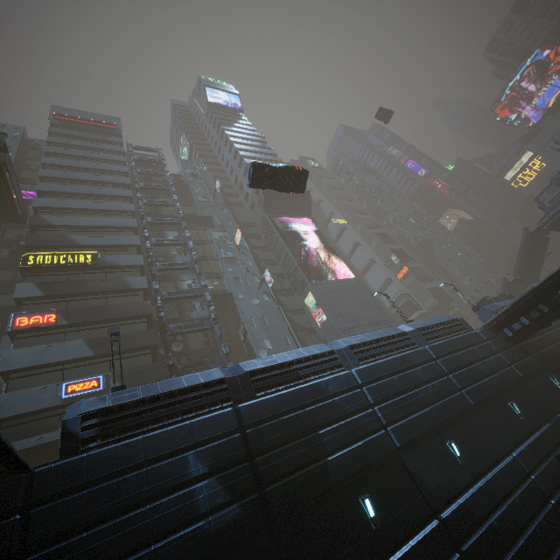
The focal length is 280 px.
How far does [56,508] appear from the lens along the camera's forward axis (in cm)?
734

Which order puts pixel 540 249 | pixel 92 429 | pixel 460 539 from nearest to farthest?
pixel 92 429, pixel 460 539, pixel 540 249

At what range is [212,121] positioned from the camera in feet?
203

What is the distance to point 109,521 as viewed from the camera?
24.7 ft

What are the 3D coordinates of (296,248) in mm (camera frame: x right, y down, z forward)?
(3330, -6569, 57594)

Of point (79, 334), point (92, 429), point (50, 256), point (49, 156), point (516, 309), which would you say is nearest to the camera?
point (92, 429)

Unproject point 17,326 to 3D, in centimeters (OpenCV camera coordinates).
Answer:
(-1806, 322, 1923)

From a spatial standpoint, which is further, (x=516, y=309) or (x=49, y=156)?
(x=49, y=156)

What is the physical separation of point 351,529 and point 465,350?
13.2 metres

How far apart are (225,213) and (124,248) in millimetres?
18619

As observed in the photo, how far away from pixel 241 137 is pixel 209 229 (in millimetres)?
28249

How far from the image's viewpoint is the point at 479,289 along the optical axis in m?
62.1

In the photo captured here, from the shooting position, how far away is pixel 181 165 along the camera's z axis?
49812 millimetres

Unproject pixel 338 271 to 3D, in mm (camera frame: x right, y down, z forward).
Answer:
(9442, -1349, 45438)

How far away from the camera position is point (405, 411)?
510 inches

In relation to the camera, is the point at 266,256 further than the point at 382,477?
Yes

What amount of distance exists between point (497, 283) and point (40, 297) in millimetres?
76607

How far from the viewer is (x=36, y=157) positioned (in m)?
38.0

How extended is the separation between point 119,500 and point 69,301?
19293mm

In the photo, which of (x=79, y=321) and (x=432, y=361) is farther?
(x=79, y=321)

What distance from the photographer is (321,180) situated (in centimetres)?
7906

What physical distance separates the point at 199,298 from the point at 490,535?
26546 mm

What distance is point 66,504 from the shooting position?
293 inches
